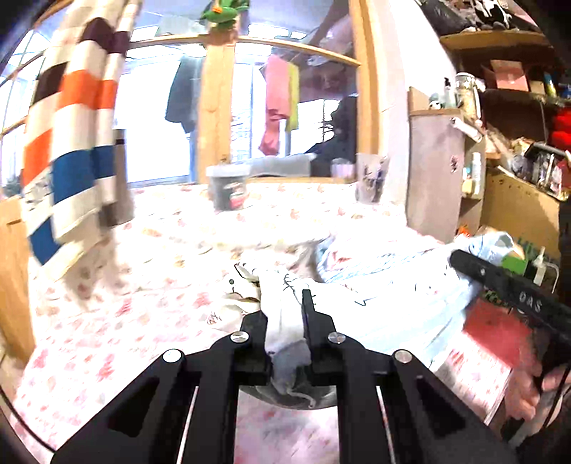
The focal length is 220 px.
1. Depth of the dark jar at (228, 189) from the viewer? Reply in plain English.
Its depth is about 0.479 m.
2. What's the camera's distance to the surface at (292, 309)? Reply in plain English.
It's 0.106 m away.
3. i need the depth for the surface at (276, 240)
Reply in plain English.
The camera is 0.489 m from the surface at (276, 240).
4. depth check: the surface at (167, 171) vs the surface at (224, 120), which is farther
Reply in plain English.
The surface at (167, 171) lies farther out.
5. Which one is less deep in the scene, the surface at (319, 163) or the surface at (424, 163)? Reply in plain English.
The surface at (424, 163) is nearer the lens.
